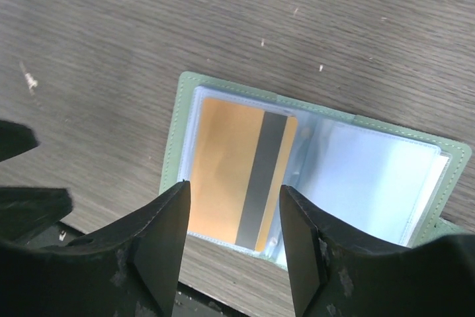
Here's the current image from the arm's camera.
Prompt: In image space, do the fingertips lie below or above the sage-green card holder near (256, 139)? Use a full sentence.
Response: The fingertips appear below the sage-green card holder near (256, 139) in the photo.

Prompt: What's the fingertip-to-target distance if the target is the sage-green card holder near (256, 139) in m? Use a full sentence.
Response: Measured at the fingertips, my distance to the sage-green card holder is 0.034 metres.

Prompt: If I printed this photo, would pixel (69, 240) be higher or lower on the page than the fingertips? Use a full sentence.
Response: Pixel (69, 240) is lower in the photo.

